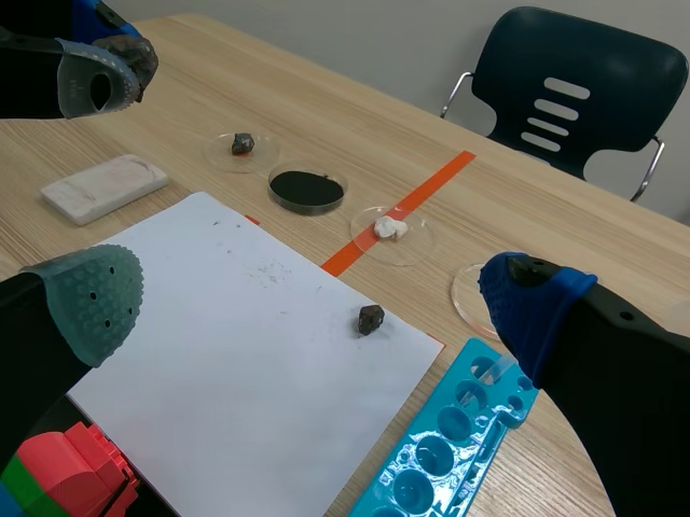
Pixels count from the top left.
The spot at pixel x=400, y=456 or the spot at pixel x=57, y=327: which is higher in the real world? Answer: spot at pixel x=57, y=327
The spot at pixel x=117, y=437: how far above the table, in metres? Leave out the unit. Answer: 0.000
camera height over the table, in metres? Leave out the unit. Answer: 0.292
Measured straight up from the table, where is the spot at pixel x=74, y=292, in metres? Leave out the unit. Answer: 0.219
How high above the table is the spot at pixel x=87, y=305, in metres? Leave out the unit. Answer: 0.214
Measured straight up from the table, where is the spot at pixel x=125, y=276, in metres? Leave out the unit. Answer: 0.211
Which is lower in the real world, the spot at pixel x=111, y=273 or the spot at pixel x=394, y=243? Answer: spot at pixel x=394, y=243
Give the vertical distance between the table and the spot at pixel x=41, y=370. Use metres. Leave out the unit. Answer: 0.212
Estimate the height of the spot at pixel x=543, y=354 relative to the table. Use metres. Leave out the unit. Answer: 0.217
